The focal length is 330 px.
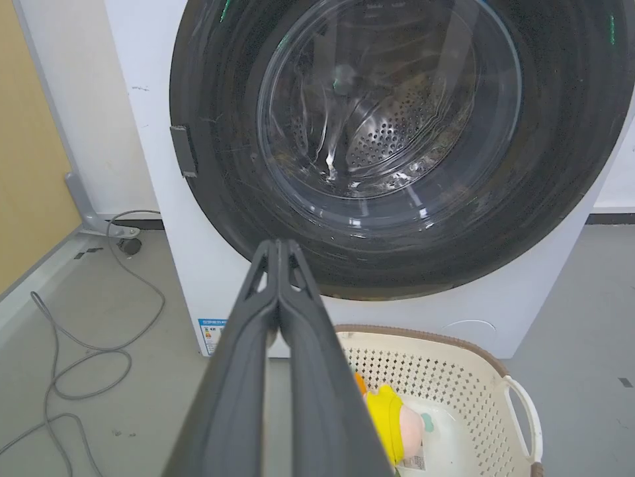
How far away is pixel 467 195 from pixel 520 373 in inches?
17.33

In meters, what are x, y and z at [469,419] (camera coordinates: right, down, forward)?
(0.247, 0.294, 0.549)

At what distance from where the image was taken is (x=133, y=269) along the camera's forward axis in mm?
933

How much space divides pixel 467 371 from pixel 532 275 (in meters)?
0.184

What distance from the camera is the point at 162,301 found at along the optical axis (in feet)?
2.706

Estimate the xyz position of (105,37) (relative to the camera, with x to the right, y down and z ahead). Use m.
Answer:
(-0.547, -0.521, 0.756)

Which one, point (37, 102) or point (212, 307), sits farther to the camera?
point (37, 102)

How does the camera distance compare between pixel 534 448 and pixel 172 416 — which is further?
pixel 172 416

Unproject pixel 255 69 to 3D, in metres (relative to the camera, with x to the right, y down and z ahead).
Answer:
(-0.070, -0.191, 0.354)

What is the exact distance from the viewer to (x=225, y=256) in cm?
49.9

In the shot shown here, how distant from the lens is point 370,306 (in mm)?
563

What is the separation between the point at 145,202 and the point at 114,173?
0.133m

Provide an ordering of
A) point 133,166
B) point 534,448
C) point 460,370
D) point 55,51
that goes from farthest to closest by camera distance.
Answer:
point 133,166 → point 55,51 → point 460,370 → point 534,448

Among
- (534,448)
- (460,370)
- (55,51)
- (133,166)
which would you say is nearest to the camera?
(534,448)

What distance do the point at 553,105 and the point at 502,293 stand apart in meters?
0.308

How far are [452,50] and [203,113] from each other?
29.4cm

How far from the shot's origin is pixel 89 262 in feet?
3.158

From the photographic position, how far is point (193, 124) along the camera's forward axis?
0.359m

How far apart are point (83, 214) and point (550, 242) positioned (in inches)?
47.89

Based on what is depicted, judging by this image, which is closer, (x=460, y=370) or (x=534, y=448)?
(x=534, y=448)

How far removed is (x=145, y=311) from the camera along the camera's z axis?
2.615 ft

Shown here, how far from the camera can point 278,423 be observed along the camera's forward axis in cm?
57.0

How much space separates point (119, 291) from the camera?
851mm
